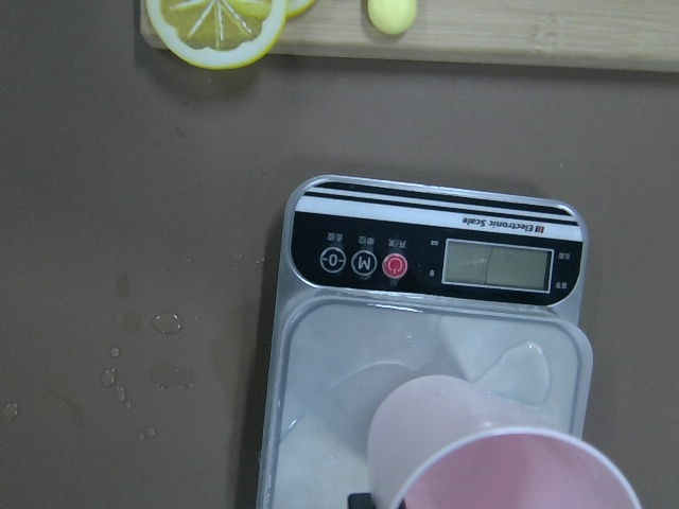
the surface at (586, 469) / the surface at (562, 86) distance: 184mm
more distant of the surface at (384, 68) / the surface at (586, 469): The surface at (384, 68)
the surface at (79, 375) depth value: 236mm
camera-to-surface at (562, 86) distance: 256mm
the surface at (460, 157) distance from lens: 252mm
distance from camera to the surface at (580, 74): 257mm
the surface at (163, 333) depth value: 239mm
